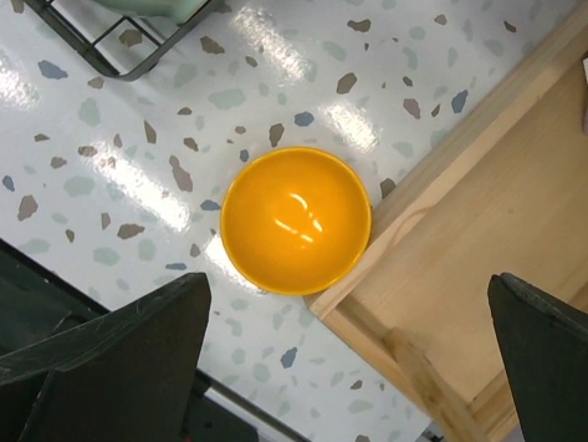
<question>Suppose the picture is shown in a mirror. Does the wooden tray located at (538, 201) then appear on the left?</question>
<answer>yes</answer>
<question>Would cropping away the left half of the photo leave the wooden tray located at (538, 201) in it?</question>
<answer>yes</answer>
